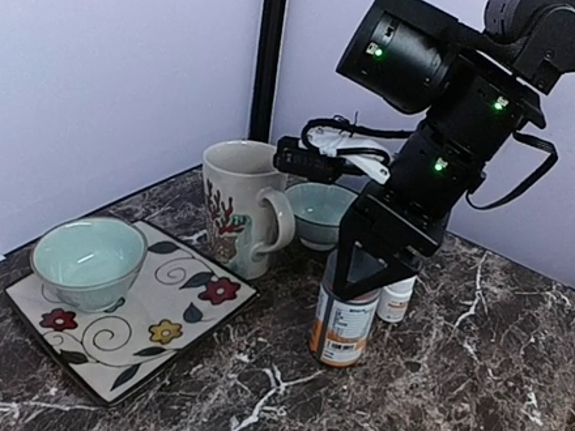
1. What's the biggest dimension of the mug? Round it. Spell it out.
Sixteen centimetres.
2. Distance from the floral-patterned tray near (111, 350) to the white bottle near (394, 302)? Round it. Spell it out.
Twenty-nine centimetres.
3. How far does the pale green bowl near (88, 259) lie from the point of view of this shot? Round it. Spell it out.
Forty-three centimetres.
